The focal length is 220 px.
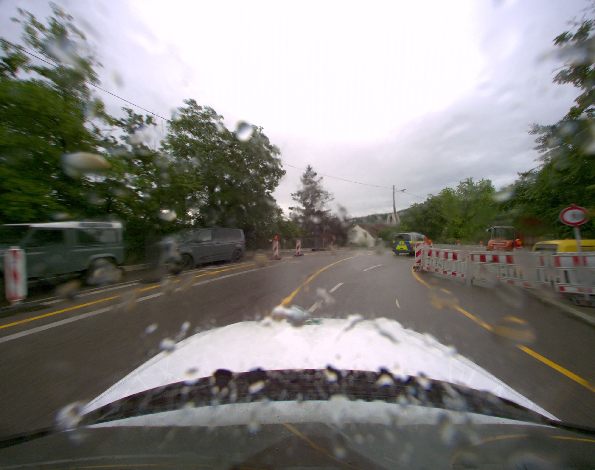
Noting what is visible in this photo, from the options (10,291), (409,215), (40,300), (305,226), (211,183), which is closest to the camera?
(10,291)

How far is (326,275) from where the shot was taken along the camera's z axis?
856cm

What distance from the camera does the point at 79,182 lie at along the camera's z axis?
34.0ft

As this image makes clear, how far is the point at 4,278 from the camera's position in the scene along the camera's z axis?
14.9 ft

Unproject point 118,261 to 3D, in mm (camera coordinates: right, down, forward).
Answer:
(-6340, 932, 7700)

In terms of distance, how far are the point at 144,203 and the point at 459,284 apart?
1577cm

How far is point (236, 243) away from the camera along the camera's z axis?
12.4m

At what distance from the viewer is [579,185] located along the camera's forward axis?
823cm

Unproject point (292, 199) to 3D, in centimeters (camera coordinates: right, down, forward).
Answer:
(-150, -579, 3769)

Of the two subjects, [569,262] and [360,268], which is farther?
[360,268]

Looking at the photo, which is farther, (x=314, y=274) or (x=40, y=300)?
(x=314, y=274)

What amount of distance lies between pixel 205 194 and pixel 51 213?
1522 cm

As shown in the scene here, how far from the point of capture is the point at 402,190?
1246 inches

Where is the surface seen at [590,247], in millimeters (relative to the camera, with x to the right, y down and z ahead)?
(7874, 375, 6068)

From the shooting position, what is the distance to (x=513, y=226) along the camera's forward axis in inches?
620

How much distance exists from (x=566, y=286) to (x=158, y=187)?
19589mm

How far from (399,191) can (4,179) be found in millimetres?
34568

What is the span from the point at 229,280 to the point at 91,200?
7.05 meters

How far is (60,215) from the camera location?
892cm

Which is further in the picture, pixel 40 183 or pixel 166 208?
pixel 166 208

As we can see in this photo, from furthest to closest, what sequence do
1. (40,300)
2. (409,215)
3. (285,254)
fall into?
(409,215), (285,254), (40,300)

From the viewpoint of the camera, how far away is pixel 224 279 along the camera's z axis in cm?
791

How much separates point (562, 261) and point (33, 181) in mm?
16388
